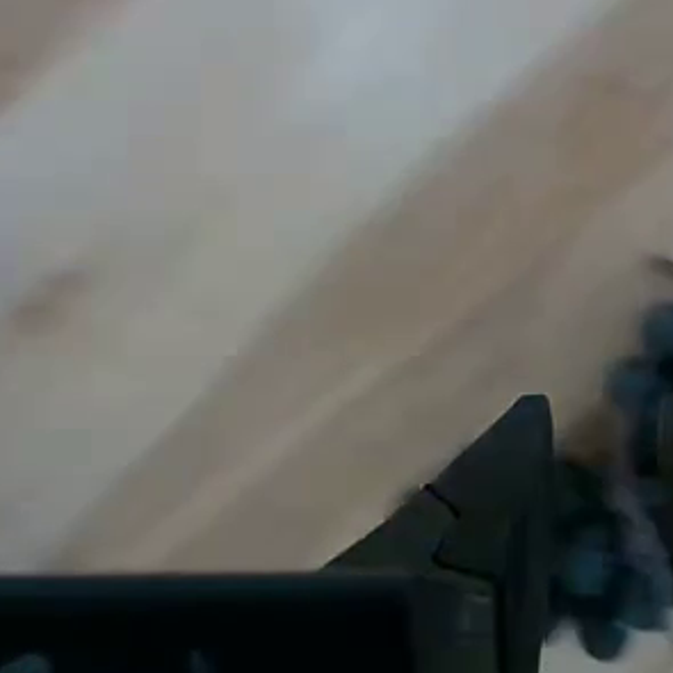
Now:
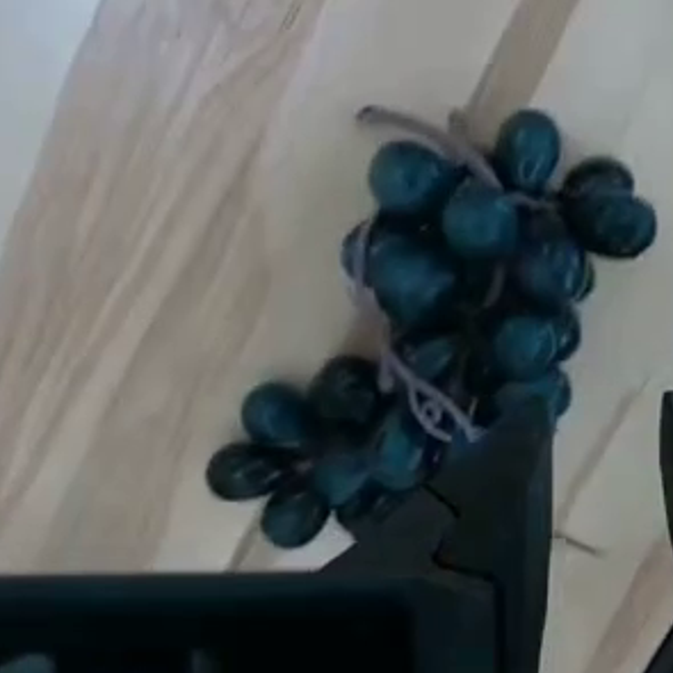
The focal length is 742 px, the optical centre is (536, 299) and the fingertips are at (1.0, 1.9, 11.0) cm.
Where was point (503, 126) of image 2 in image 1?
out of view
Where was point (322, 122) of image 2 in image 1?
[619, 254]
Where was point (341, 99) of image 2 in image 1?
[639, 246]
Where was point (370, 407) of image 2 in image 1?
[579, 511]
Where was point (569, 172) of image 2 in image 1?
out of view
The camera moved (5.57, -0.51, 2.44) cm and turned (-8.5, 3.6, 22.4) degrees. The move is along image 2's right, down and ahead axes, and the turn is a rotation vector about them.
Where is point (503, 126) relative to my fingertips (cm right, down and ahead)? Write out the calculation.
Same point in image 1: out of view, so can't triangulate
Depth by eye ≈ 18.7 cm
Right of the camera = (x − centre x) × depth / focal length = (503 − 536) × 18.7 / 742 = -0.8 cm
Down from the camera = (y − centre y) × depth / focal length = (126 − 299) × 18.7 / 742 = -4.4 cm
From the fingertips = (right, down, depth) − fingertips = (-0.8, -4.4, 18.7) − (1.0, 1.9, 11.0) = (-1.8, -6.3, 7.7) cm
Between the fingers? no
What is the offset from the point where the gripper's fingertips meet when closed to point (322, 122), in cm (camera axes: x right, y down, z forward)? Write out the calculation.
Same point in image 1: (619, 254)
Lens distortion: small
With the camera's turn undone = (619, 254) rotated by (8.5, -3.6, -22.4) degrees = (529, 125)
Shift in x = 529 − 322 = 207 px
Pixels from centre = 529 − 536 = -7 px
Depth = (focal length × move right − pixels from centre × move ahead) / shift = (742 × 5.57 − (-7) × 2.44) / 207 = (4132.94 − (-17.08)) / 207 = 4150.02 / 207 = 20.0 cm
Right of the camera = (x − centre x) × depth / focal length = (322 − 536) × 20.0 / 742 = -5.8 cm
Down from the camera = (y − centre y) × depth / focal length = (122 − 299) × 20.0 / 742 = -4.8 cm
From the fingertips = (right, down, depth) − fingertips = (-5.8, -4.8, 20.0) − (1.0, 1.9, 11.0) = (-6.8, -6.7, 9.0) cm
Between the fingers? no
